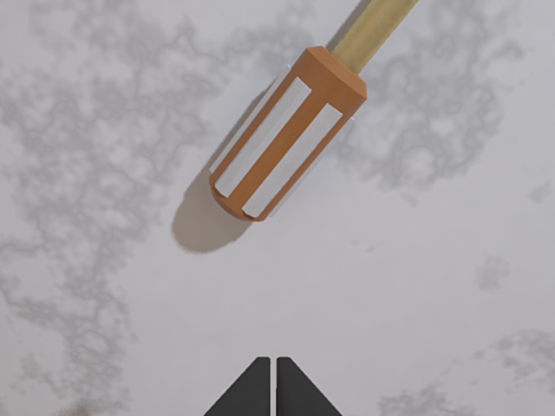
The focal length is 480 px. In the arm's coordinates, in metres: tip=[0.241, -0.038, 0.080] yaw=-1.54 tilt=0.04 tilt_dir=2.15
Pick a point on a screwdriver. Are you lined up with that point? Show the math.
Screwdriver: pixel (300, 118)
Going straight down, the gripper lands at: (282, 200)
Error right in the image ~ 0.005 m
Error up in the image ~ 0.035 m
Image right, in the arm's axes = (cos(yaw), sin(yaw)) = (cos(-1.54), sin(-1.54)) = (0.031, -1.000)
Image up, in the arm's axes = (-sin(yaw), cos(yaw)) = (1.000, 0.031)
Move = error right * image right + error up * image up = 0.005 * (0.031, -1.000) + 0.035 * (1.000, 0.031) = (0.035, -0.004) m
Goal = tip + move = (0.241, -0.038) + (0.035, -0.004) = (0.276, -0.042) m
Length of the move = sqrt(0.035**2 + (-0.004)**2) = 0.035 m
Lined up (within 0.02 m)? 0.035 >= 0.02, so no
